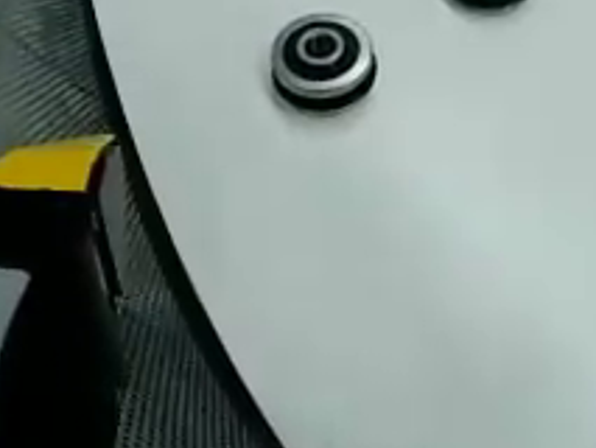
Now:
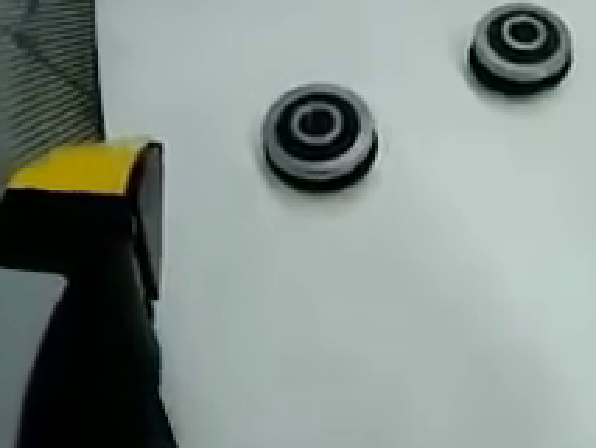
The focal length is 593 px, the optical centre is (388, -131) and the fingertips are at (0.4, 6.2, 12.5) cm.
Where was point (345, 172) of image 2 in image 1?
[350, 89]
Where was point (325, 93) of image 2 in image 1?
[324, 21]
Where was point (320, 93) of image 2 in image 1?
[319, 21]
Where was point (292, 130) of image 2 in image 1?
[298, 54]
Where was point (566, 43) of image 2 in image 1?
out of view
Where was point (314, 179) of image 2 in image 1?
[322, 97]
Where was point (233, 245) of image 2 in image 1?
[251, 168]
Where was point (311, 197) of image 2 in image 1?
[321, 115]
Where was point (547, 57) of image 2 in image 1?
out of view
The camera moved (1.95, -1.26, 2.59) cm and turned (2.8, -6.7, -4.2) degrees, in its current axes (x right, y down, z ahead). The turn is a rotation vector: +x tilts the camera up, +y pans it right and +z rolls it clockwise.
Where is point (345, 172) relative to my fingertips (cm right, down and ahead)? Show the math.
Match in image 1: (350, 89)
Lens distortion: large, but it has little effect on this depth
With the camera's turn undone = (350, 89) rotated by (-2.8, 6.7, 4.2) degrees = (402, 121)
Shift in x = 402 - 345 = 57 px
Pixels from centre = 402 - 388 = 14 px
Depth = (focal length * move right - pixels from centre * move ahead) / shift = (593 * 1.95 - 14 * 2.59) / 57 = (1156.35 - 36.26) / 57 = 1120.09 / 57 = 19.7 cm
Right of the camera ≈ -1.6 cm
Down from the camera ≈ 11.1 cm
Offset = (right, down, depth) - fingertips = (-1.6, 11.1, 19.7) - (0.4, 6.2, 12.5) = (-2.0, 4.9, 7.2) cm
Would the fingertips close on that exact spot? no
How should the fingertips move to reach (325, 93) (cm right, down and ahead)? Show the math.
Match in image 1: (324, 21)
Lens distortion: large, but it has little effect on this depth
With the camera's turn undone = (324, 21) rotated by (-2.8, 6.7, 4.2) degrees = (381, 49)
Shift in x = 381 - 325 = 56 px
Pixels from centre = 381 - 388 = -7 px
Depth = (focal length * move right - pixels from centre * move ahead) / shift = (593 * 1.95 - (-7) * 2.59) / 56 = (1156.35 - (-18.13)) / 56 = 1174.48 / 56 = 21.0 cm
Right of the camera ≈ -2.4 cm
Down from the camera ≈ 8.4 cm
Offset = (right, down, depth) - fingertips = (-2.4, 8.4, 21.0) - (0.4, 6.2, 12.5) = (-2.8, 2.2, 8.5) cm
Would the fingertips close on that exact spot? no
